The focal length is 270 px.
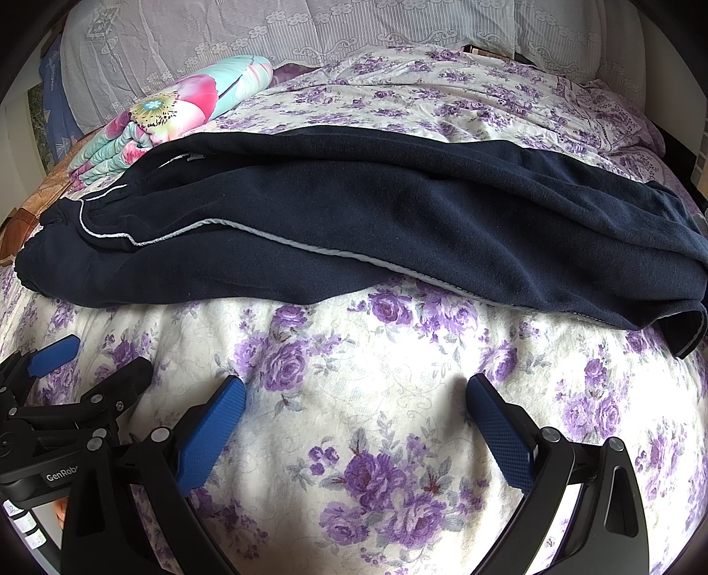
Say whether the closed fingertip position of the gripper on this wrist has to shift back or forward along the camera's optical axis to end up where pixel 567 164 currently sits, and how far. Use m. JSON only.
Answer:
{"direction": "forward", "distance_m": 0.022}

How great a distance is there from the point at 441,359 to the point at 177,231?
145 millimetres

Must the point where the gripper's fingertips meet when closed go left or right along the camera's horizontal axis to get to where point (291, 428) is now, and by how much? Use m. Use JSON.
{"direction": "left", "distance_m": 0.025}

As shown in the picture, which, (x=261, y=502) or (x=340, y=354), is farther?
(x=340, y=354)

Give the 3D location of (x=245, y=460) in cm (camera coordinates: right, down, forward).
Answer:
(-4.1, 5.9, 8.2)

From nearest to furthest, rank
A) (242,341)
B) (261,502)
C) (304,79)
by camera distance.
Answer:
(261,502), (242,341), (304,79)

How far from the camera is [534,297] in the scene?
0.350 feet

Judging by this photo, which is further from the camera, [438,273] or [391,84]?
[391,84]

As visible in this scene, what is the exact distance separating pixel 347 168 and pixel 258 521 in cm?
16.0

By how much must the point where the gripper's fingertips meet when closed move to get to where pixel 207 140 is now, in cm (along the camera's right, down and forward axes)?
(-11.0, -15.5, 2.3)

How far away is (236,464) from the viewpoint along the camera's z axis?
0.08 meters

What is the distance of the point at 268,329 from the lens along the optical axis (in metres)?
0.12

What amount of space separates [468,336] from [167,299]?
0.502ft

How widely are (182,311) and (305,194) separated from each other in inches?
3.69

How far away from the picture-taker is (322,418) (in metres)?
0.09

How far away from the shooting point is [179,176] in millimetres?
197

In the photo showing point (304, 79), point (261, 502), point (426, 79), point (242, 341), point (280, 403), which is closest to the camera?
point (261, 502)

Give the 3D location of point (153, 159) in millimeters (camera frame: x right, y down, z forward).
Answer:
(-214, -150, 197)

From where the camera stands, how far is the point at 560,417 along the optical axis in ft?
0.30

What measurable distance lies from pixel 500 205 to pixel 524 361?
7.7cm

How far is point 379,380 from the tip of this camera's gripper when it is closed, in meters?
0.03

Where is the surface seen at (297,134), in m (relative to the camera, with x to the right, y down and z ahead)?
(-0.034, -0.097, 0.135)

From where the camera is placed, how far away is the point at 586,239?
0.10 m

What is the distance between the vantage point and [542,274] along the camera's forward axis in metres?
0.11

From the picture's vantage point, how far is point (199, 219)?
0.373 feet

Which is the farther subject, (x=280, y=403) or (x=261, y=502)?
(x=280, y=403)

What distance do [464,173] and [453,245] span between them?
0.127 ft
